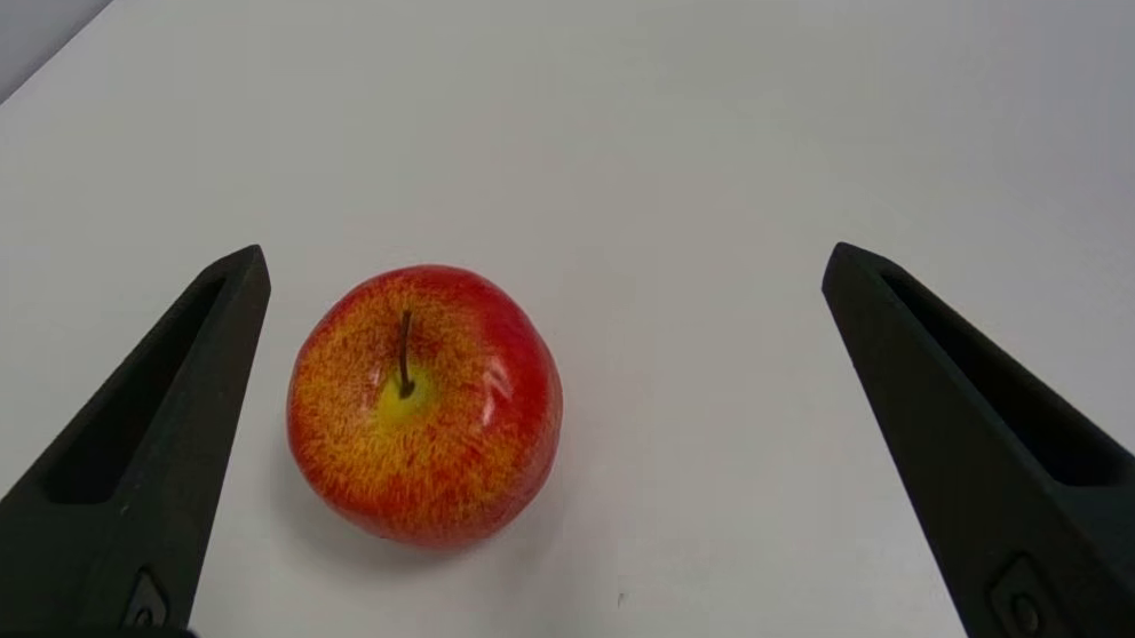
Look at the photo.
Q: how wide the apple is?
A: 7.6 centimetres
